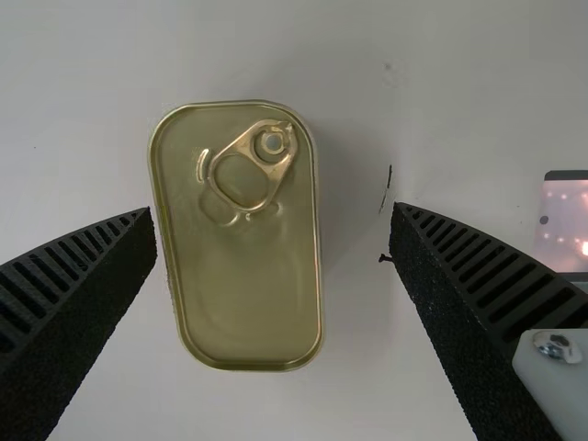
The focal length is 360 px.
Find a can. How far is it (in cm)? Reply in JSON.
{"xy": [233, 164], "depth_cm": 12.3}
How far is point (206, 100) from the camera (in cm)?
16.5
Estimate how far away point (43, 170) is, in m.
0.178
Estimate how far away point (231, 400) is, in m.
0.208
